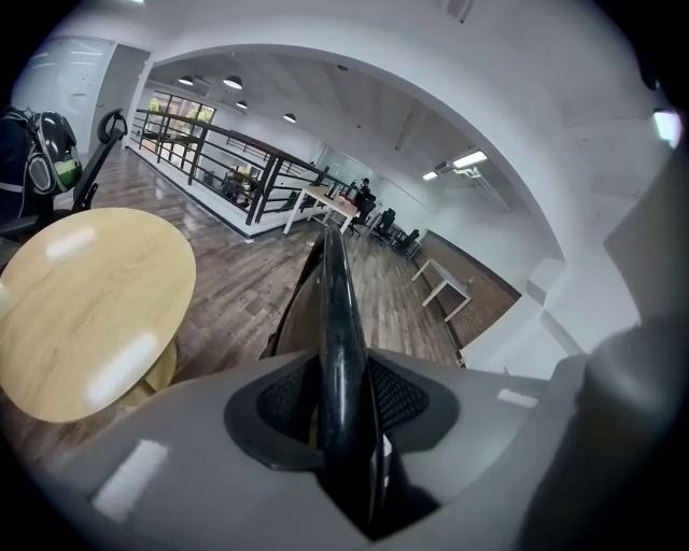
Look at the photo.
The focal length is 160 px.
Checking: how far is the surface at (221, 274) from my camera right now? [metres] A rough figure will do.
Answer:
1.16
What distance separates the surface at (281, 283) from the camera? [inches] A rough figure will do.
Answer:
58
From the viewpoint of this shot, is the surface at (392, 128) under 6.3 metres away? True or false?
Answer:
true
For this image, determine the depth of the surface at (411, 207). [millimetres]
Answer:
5679
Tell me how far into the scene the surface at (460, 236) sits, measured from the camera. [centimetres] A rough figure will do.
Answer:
392
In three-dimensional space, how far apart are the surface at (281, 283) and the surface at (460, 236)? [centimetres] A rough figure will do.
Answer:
480
